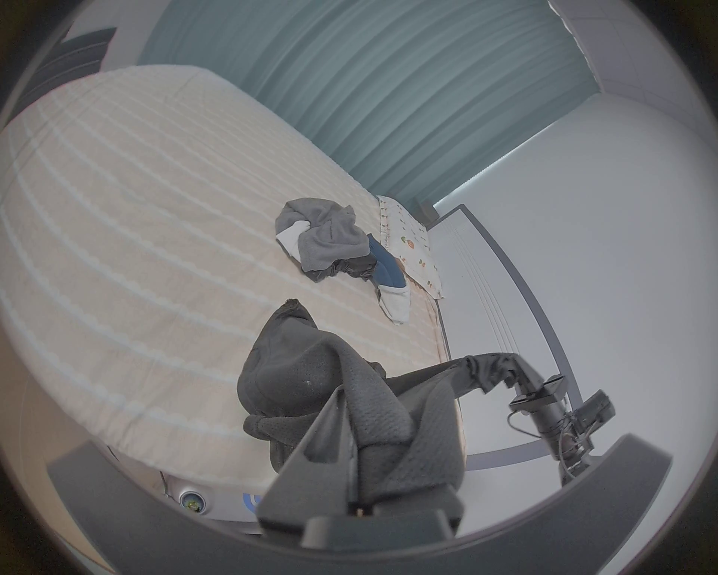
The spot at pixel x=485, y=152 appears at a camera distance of 121cm.
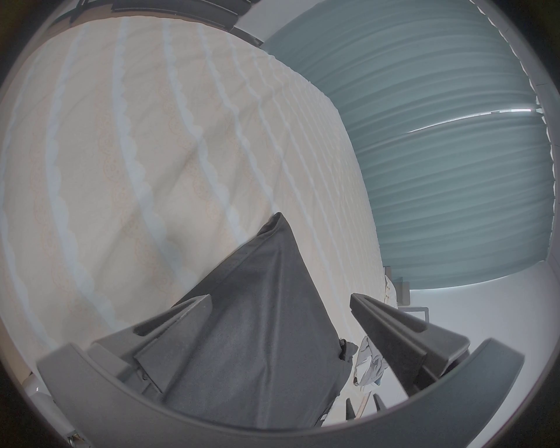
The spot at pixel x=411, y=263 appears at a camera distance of 130cm.
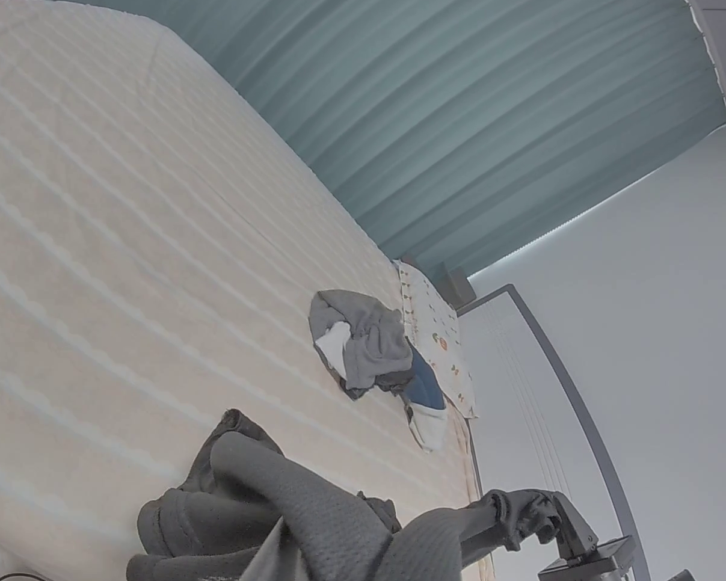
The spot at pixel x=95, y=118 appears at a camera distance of 41cm.
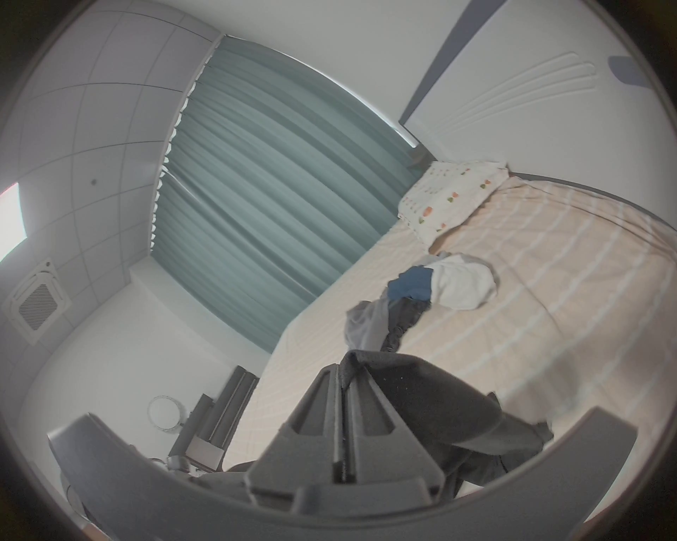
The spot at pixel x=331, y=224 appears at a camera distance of 163cm.
